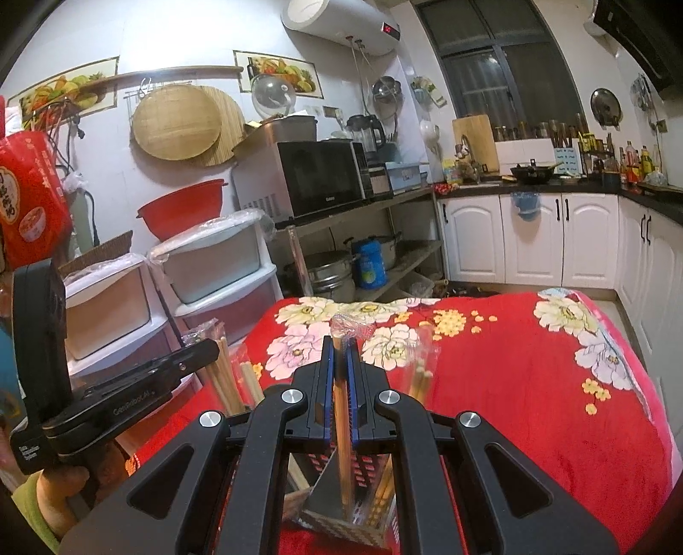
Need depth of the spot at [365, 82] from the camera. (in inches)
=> About 62.1 in
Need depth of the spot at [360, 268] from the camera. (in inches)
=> About 43.1 in
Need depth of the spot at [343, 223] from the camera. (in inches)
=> About 58.9 in
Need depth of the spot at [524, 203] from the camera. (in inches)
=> About 46.1 in
